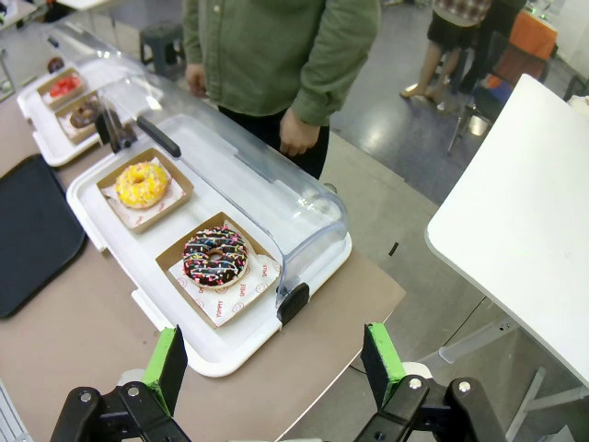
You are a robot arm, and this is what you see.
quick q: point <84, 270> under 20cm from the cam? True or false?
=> false
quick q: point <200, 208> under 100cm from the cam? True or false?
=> true
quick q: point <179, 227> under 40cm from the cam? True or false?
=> false
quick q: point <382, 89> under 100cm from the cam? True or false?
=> false
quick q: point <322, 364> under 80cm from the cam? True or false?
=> true
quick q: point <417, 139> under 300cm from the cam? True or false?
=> true
